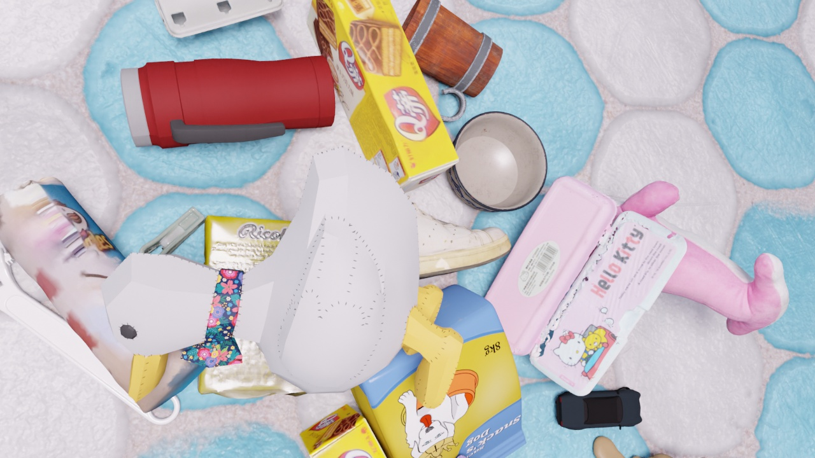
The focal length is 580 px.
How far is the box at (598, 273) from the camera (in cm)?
62.1
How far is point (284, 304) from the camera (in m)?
0.386
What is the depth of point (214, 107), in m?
0.552
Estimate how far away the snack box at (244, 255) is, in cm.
60.0
